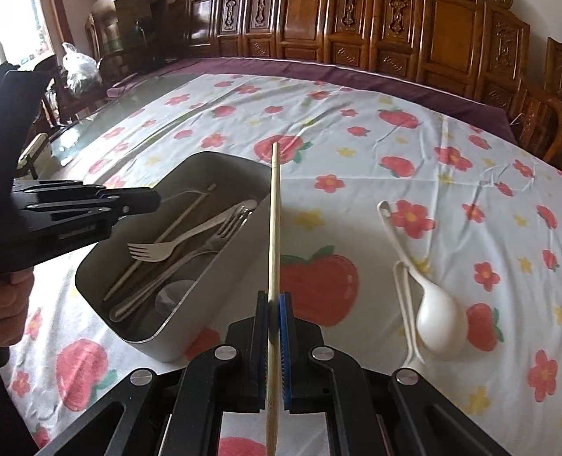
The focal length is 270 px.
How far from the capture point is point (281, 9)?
102.9cm

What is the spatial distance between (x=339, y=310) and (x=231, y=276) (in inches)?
3.83

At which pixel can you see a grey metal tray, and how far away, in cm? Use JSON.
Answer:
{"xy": [187, 168], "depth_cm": 29.2}

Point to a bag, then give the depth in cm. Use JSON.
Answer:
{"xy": [77, 66], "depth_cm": 118.8}

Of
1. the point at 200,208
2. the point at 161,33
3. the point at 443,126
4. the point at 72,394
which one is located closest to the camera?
the point at 72,394

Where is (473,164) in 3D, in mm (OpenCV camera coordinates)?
(313, -104, 347)

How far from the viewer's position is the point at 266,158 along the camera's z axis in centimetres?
37.0

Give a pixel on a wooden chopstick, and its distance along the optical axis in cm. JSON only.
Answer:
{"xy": [273, 218], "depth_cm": 15.4}

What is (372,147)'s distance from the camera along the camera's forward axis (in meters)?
0.374

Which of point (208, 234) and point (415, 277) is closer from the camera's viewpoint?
point (415, 277)

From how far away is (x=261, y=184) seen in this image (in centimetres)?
28.6

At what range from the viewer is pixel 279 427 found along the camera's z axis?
0.158 meters

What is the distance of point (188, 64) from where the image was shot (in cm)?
128.6

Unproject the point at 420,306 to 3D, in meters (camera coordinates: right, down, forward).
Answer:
(0.126, 0.070, 0.212)

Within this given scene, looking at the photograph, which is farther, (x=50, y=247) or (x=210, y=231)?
(x=210, y=231)

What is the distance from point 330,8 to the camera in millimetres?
919

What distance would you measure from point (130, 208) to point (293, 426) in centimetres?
20.3

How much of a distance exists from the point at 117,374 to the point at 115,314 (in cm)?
6.0

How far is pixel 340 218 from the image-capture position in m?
0.286

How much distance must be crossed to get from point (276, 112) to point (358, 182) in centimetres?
24.2
